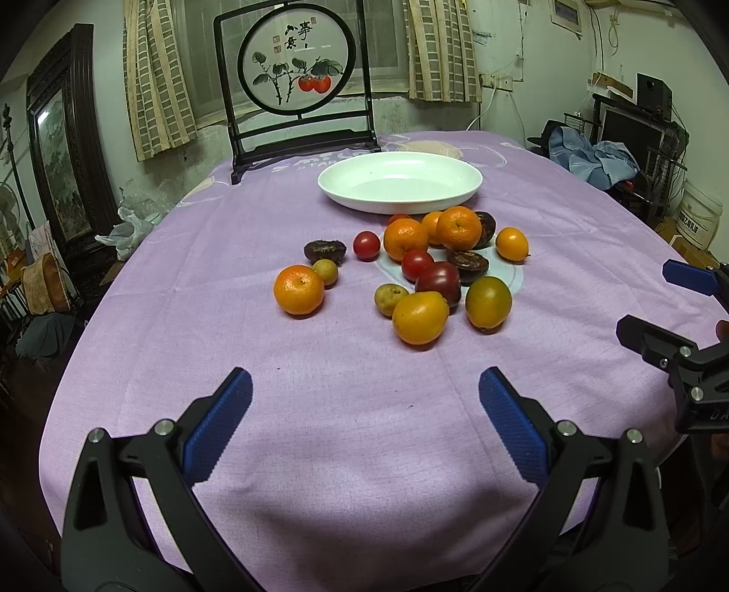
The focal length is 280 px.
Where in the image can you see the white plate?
[456,187]

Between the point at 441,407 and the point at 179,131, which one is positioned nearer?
the point at 441,407

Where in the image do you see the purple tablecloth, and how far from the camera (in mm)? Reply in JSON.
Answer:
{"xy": [319, 364], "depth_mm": 196}

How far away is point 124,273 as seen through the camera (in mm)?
304

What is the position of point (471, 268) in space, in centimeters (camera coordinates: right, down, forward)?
(9.5, -1.8, 23.5)

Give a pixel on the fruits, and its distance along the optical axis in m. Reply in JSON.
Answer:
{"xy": [410, 264], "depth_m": 0.243}

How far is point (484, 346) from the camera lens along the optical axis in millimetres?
193

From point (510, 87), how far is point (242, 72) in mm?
1296

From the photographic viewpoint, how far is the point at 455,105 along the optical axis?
1.088 meters

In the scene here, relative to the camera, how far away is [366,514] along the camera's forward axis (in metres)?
0.111

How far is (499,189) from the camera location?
416 millimetres

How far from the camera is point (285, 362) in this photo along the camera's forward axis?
19.8cm

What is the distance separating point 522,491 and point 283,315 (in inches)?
8.79

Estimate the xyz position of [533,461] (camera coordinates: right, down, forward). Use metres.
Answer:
(0.049, 0.050, 0.059)

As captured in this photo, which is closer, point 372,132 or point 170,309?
point 170,309

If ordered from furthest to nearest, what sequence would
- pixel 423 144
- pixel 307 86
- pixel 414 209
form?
pixel 423 144 → pixel 307 86 → pixel 414 209

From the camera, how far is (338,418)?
0.161 meters

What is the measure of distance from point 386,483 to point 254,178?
1.949ft

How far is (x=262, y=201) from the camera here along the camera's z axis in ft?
1.437

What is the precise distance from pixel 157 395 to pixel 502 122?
1.637m
